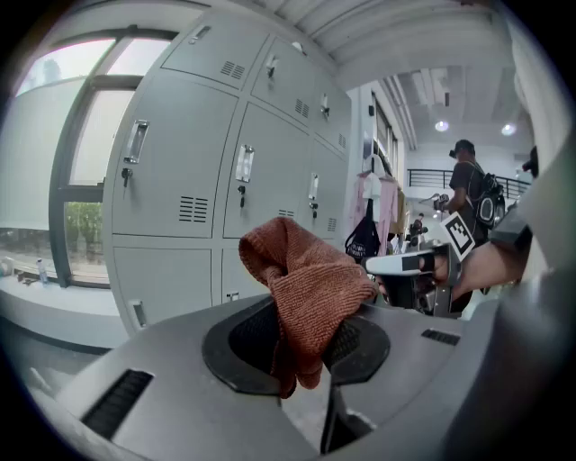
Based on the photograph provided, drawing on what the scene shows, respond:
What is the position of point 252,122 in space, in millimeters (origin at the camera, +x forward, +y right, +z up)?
(330, -110, 313)

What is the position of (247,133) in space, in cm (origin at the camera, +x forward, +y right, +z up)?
(33.0, -12.0, 27.3)

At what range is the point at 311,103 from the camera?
447 millimetres

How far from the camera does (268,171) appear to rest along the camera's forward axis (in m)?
0.394

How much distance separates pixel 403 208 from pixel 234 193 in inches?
77.31

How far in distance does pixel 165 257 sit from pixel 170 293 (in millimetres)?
103

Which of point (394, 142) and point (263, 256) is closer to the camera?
point (263, 256)

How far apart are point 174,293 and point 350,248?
1.256 metres

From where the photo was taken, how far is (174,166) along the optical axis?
0.783 feet

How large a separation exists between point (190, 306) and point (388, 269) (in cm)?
47.0

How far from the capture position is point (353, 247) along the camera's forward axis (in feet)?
3.865

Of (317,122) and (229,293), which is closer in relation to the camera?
(229,293)

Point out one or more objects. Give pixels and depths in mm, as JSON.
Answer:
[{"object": "rust-brown cloth", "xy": [310, 283], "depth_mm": 82}, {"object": "locker doors", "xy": [172, 171], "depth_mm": 239}]

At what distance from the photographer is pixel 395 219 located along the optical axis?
4.102 feet

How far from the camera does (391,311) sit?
64mm

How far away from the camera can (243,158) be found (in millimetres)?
340

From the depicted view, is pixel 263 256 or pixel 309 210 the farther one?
pixel 309 210

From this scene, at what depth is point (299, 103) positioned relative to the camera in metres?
0.411
